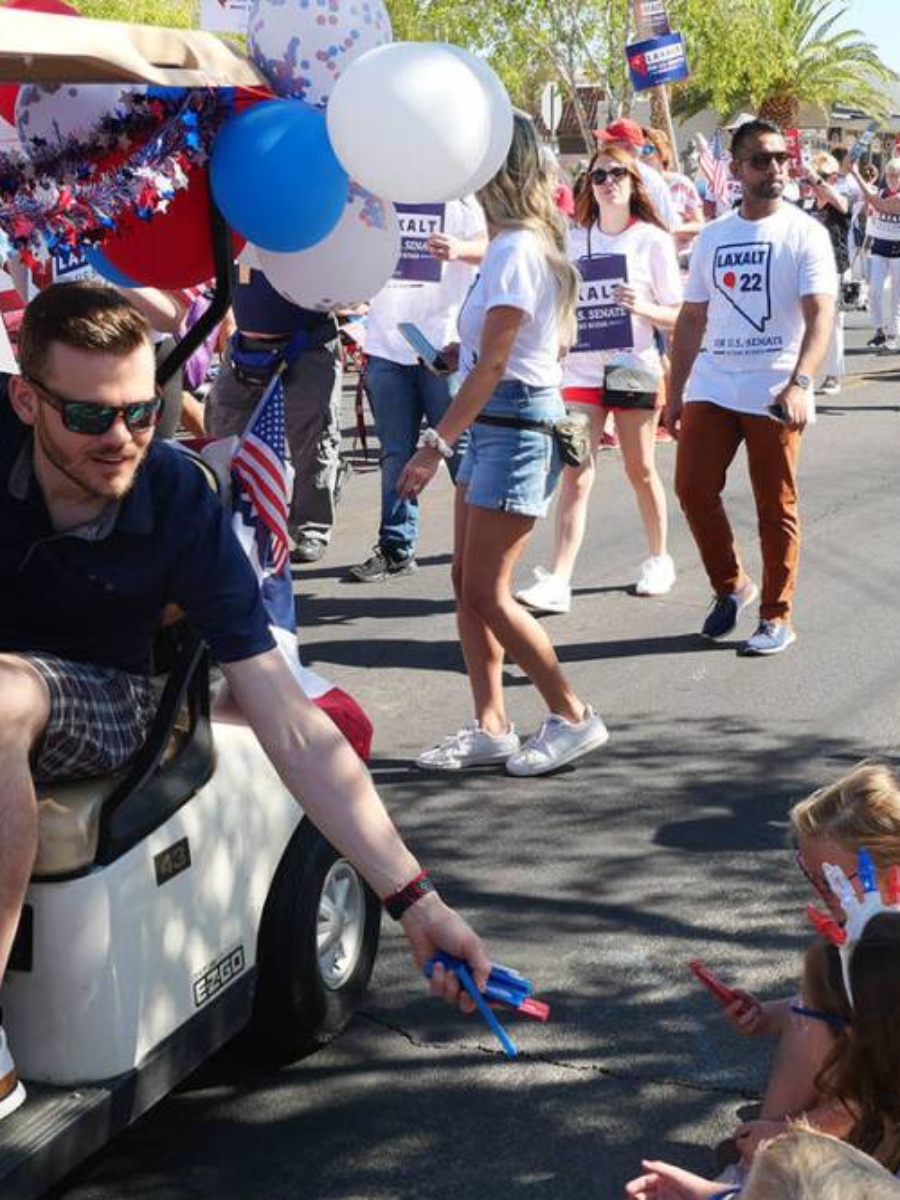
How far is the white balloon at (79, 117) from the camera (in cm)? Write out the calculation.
Opposite edges: (14, 103), (126, 99)
Actual size: about 24.1 cm
Size in pixels = sqrt((126 - 14)^2 + (103 - 99)^2) = 112 px
Focal length: about 1800 px
Distance = focal length * actual size / size in pixels = 1800 * 24.1 / 112 = 387.3 cm
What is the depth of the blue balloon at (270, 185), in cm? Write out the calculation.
Opposite edges: (278, 98), (278, 253)
Actual size: about 33.2 cm
Size in pixels = 253 - 98 = 155 px
Distance = focal length * actual size / size in pixels = 1800 * 33.2 / 155 = 385.5 cm
